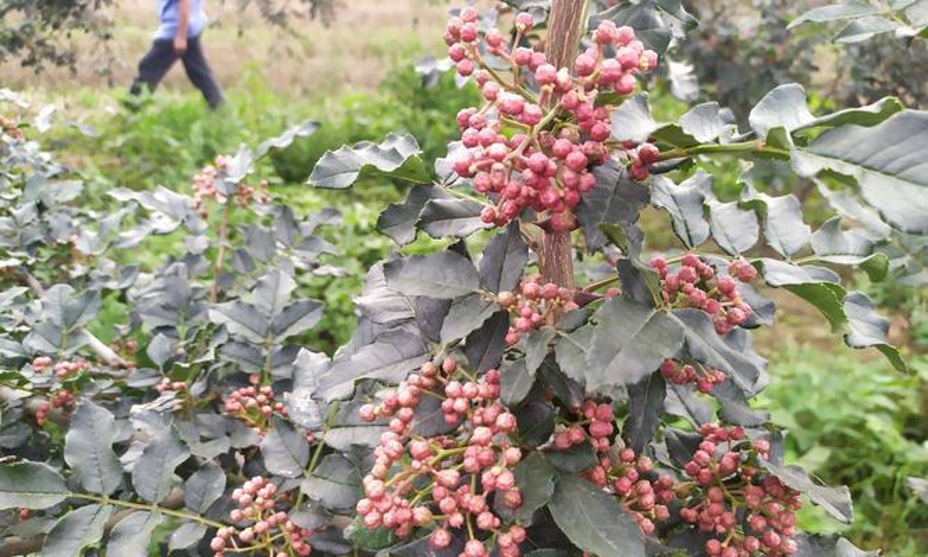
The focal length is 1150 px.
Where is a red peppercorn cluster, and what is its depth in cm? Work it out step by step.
Pixel: (543, 119)
Opposite edges: (504, 224), (601, 24)
Apparent size = sqrt((601 - 504)**2 + (224 - 24)**2) = 222 px
Real size ~ 8.0 cm
Distance from the camera = focal length * real size / apparent size = 1150 * 8.0 / 222 = 41.4 cm
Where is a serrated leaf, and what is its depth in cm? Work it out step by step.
Pixel: (370, 162)
Opposite edges: (310, 173), (420, 152)
Apparent size = sqrt((420 - 310)**2 + (173 - 152)**2) = 112 px
Real size ~ 4.4 cm
Distance from the camera = focal length * real size / apparent size = 1150 * 4.4 / 112 = 45.2 cm
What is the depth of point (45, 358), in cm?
62.2
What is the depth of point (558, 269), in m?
0.467
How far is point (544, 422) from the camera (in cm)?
43.8
